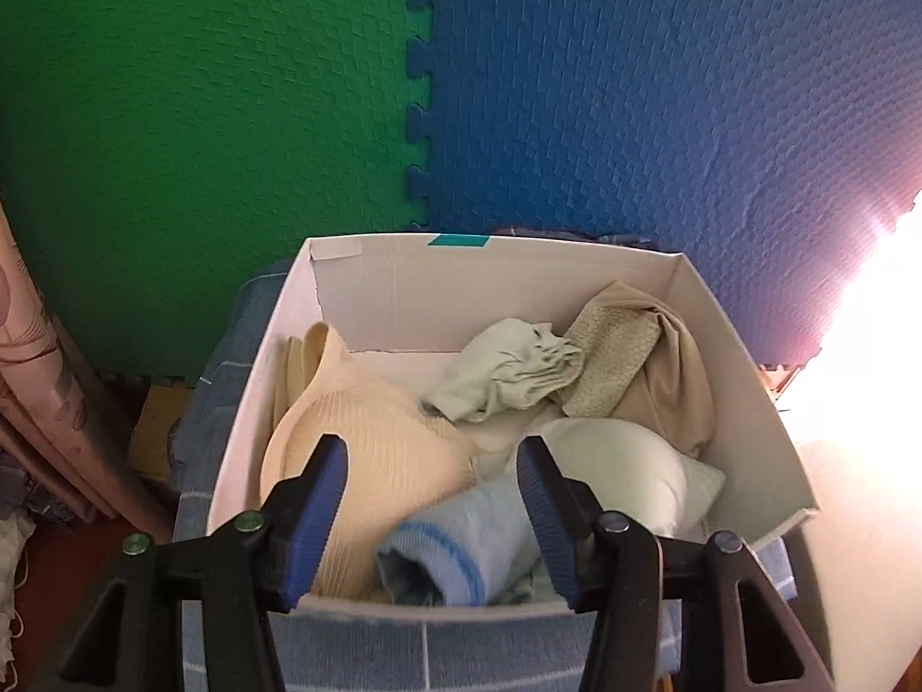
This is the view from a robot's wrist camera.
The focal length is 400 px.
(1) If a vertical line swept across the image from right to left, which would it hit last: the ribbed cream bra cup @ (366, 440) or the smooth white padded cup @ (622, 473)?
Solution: The ribbed cream bra cup.
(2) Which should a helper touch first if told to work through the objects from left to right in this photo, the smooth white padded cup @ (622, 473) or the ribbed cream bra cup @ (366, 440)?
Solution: The ribbed cream bra cup.
